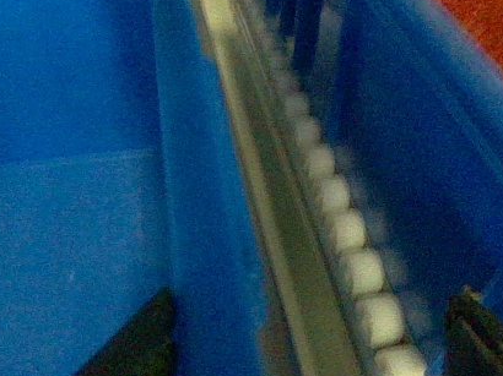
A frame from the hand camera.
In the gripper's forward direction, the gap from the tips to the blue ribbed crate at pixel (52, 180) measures 21 cm.
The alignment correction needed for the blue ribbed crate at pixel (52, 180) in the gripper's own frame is 15 cm to the left and 9 cm down.
